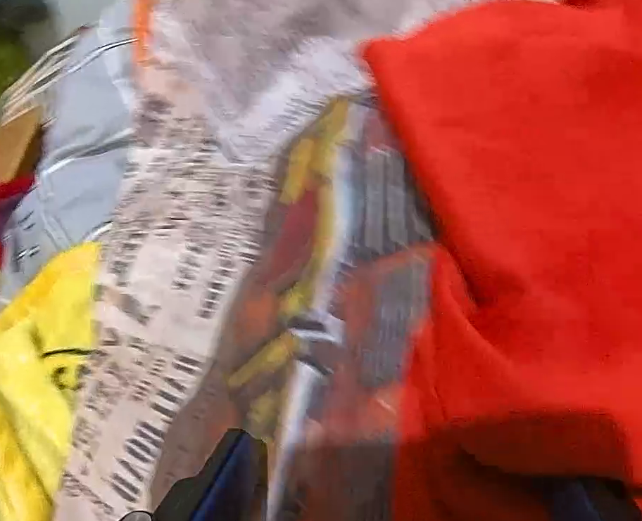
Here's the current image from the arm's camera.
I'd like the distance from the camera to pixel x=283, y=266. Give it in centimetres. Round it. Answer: 17 cm
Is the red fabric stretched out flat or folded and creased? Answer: Folded and creased
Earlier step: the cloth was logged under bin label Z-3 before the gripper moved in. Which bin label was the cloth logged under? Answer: Z-3
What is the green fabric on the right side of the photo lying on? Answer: The fabric there is red, not green; it lies on printed sheets.
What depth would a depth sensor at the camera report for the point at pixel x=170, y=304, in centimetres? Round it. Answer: 18 cm
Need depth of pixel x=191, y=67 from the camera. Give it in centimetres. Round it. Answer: 24 cm
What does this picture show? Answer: A blurry close view of red fabric lying on printed newspaper-like sheets, with a yellow item and a silvery-grey material off to the left.
